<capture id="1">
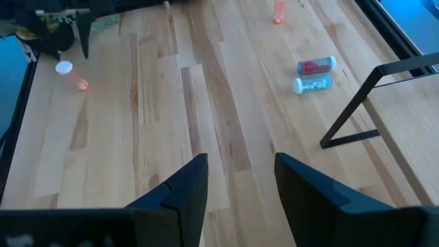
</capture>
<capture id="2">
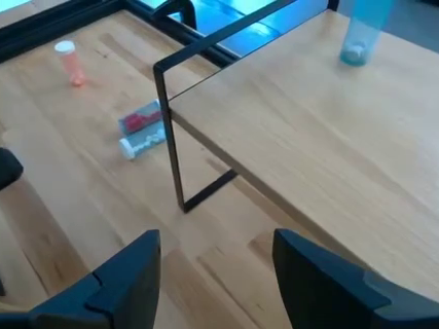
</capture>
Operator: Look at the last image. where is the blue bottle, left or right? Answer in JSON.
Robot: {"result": "right"}
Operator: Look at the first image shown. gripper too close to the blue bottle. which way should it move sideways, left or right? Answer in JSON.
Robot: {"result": "left"}
